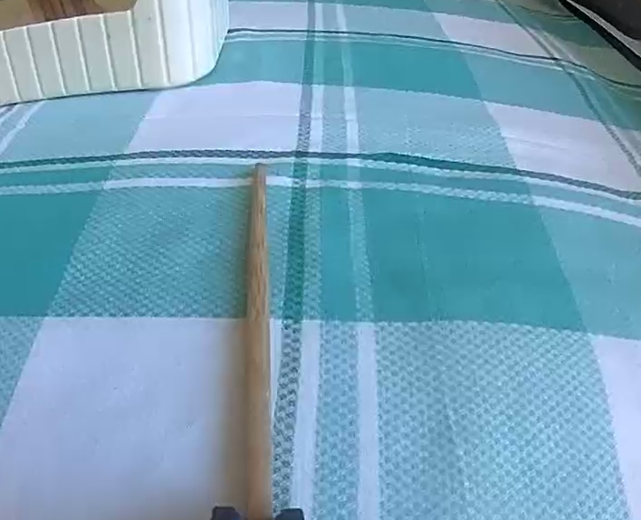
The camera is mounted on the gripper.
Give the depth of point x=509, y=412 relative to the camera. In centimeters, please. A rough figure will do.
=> around 15 centimeters
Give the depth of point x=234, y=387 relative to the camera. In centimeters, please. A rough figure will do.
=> around 15 centimeters
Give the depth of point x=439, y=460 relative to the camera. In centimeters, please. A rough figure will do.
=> around 14 centimeters
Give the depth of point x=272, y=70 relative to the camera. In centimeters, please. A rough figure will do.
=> around 31 centimeters
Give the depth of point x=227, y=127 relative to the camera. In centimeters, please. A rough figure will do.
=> around 26 centimeters
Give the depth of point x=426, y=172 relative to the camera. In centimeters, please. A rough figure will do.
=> around 24 centimeters
